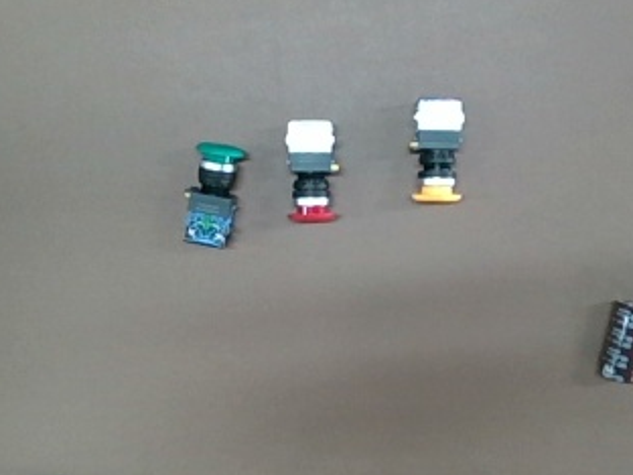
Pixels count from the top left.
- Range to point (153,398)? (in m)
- Its depth is about 0.666m.
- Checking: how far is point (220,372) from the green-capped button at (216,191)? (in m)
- They're about 0.153m apart.
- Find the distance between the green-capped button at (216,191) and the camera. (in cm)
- Approximately 62.2cm.
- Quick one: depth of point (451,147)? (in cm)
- Roughly 60.0cm from the viewpoint.
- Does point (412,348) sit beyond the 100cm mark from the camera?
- Nope.
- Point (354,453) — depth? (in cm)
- 66.2cm from the camera.
